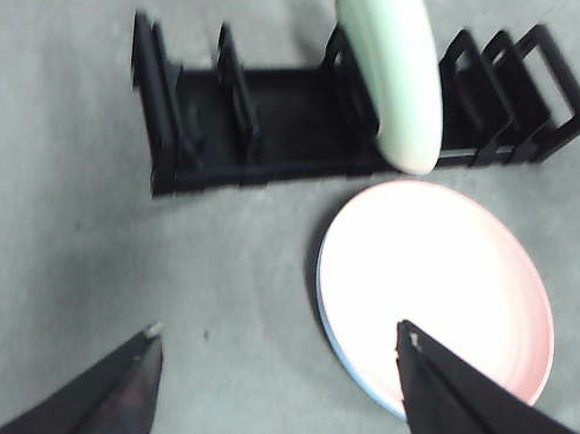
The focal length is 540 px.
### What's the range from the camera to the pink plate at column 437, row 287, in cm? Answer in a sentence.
As far as I can tell, the pink plate at column 437, row 287 is 45.3 centimetres from the camera.

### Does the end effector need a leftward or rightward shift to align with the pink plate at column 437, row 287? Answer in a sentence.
Relative to the end effector, the pink plate at column 437, row 287 falls on the right.

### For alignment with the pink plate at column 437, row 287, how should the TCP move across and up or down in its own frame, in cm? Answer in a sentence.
The in-plane displacement from the gripper axis to the pink plate at column 437, row 287 amounts to 13.1 centimetres right and 14.8 centimetres down.

